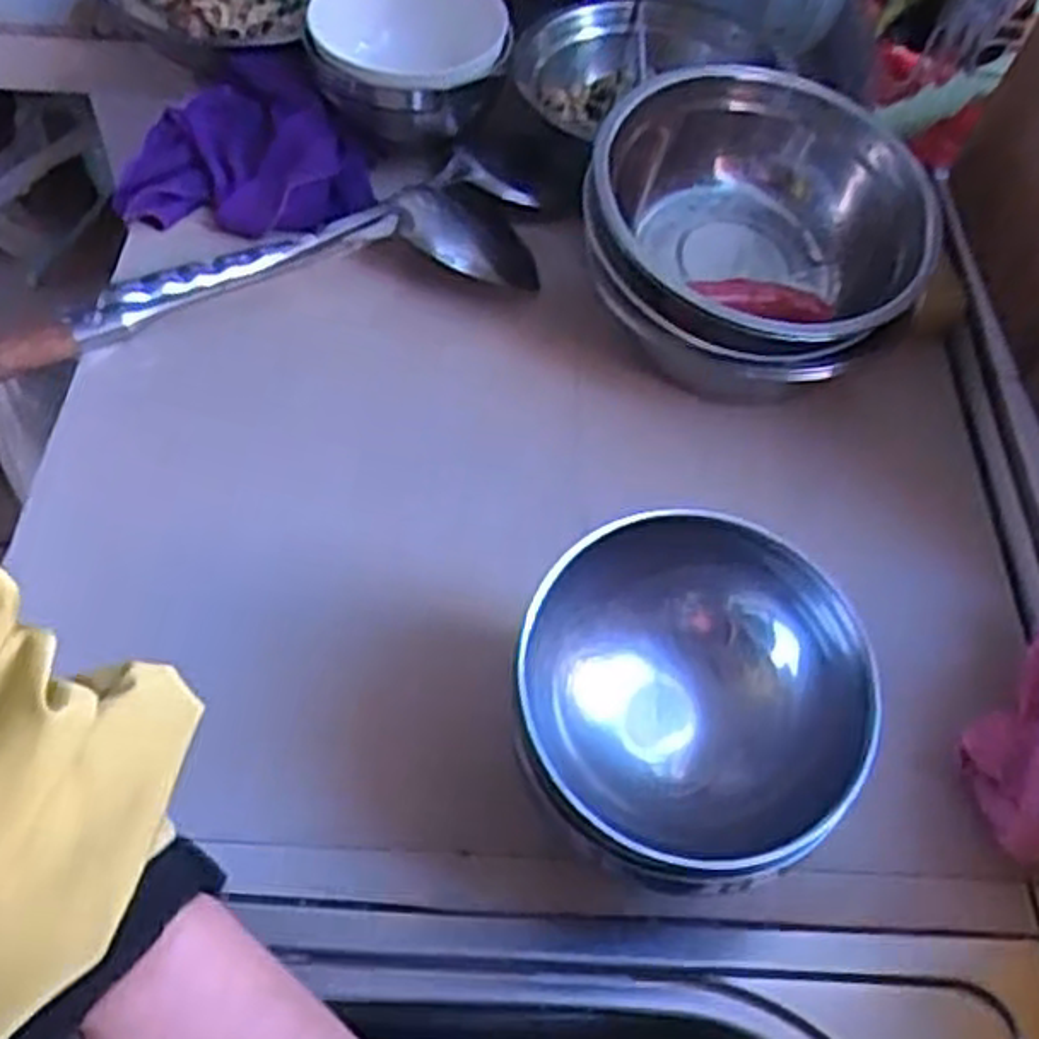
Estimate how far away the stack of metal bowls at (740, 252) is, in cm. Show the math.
Opposite edges: (582, 232), (940, 232)
Physical size ~ 20.5 cm
Size in the image = 940 - 582 = 358 px
Focal length ~ 1100 px
Depth = focal length * physical size / size in the image = 1100 * 20.5 / 358 = 63.0 cm
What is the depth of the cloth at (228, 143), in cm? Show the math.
Opposite edges: (113, 196), (373, 196)
Physical size ~ 17.3 cm
Size in the image = 373 - 113 = 260 px
Depth = focal length * physical size / size in the image = 1100 * 17.3 / 260 = 73.2 cm
